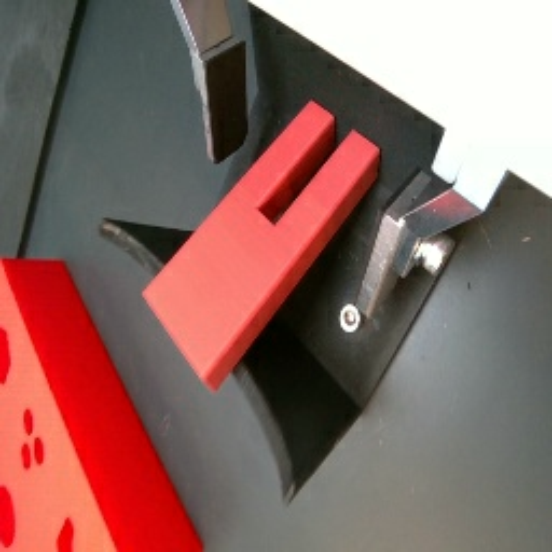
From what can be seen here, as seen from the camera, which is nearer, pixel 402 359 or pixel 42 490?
pixel 402 359

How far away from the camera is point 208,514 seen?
220 millimetres

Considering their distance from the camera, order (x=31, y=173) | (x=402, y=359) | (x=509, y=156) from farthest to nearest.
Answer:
(x=31, y=173)
(x=402, y=359)
(x=509, y=156)

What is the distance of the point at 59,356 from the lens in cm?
24.7

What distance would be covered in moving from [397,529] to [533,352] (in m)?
0.084

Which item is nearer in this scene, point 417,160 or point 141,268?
point 417,160

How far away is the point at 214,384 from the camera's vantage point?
0.124 meters

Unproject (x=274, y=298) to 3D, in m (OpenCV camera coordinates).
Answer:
(0.002, 0.006, 0.130)

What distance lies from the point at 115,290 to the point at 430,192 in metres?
0.244

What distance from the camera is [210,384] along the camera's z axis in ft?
0.400

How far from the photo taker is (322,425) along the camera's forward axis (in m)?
0.132

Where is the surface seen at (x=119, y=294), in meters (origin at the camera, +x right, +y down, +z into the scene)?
(-0.119, 0.010, 0.268)

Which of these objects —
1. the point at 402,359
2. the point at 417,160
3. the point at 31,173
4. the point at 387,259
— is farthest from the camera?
the point at 31,173

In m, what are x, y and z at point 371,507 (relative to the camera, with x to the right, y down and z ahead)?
(0.050, 0.085, 0.165)

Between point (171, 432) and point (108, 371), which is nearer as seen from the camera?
point (171, 432)

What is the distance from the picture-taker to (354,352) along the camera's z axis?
0.529ft

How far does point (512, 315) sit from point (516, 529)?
0.064m

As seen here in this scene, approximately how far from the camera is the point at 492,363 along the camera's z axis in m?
0.138

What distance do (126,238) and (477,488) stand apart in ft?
0.571

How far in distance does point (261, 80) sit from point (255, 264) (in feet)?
0.299

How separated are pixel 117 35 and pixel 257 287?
9.30 inches

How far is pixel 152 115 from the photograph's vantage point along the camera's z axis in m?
0.247

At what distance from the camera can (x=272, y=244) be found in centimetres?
13.3
